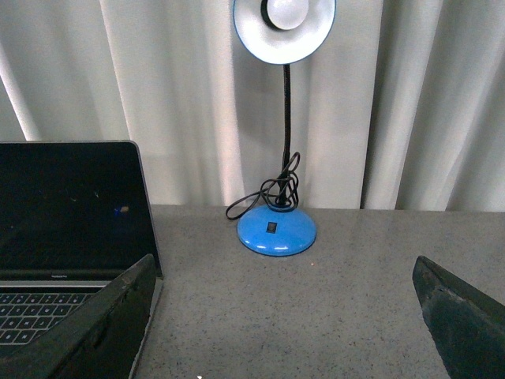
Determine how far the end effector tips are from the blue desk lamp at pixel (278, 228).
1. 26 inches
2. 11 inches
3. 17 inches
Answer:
3.
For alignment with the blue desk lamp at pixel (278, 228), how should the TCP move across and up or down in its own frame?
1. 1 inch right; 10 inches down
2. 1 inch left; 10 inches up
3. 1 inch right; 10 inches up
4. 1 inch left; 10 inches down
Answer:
1.
